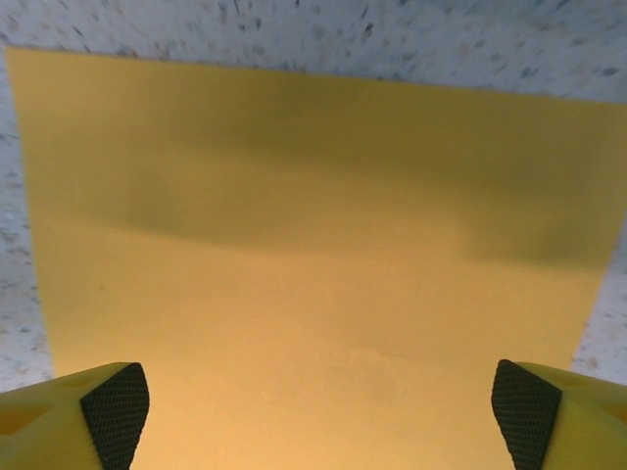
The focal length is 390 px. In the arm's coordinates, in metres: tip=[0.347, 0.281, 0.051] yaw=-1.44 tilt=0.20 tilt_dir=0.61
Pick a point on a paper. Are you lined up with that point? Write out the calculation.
Paper: at (318, 255)
Going straight down, the gripper lands at: (331, 308)
Offset right in the image ≈ -0.005 m
Offset up in the image ≈ 0.019 m
Image right, in the arm's axes = (cos(yaw), sin(yaw)) = (cos(-1.44), sin(-1.44)) = (0.130, -0.991)
Image up, in the arm's axes = (-sin(yaw), cos(yaw)) = (0.991, 0.130)
Move = offset right × image right + offset up × image up = -0.005 × (0.130, -0.991) + 0.019 × (0.991, 0.130) = (0.018, 0.007) m
Target = tip + move = (0.347, 0.281) + (0.018, 0.007) = (0.365, 0.288) m
Length of the move = √(0.018² + 0.007²) = 0.019 m
Lined up (within 0.02 m)? 0.019 < 0.02, so yes
